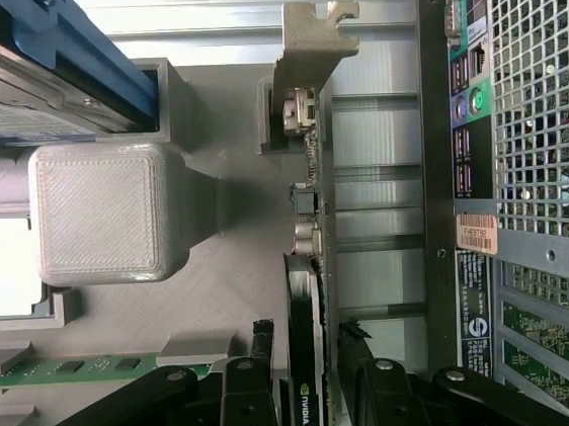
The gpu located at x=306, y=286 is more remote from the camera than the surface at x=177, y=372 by 1.6 in.
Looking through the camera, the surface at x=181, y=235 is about 3.4 in away.
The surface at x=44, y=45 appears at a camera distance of 3.7 in.
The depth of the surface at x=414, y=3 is 8.7 in.
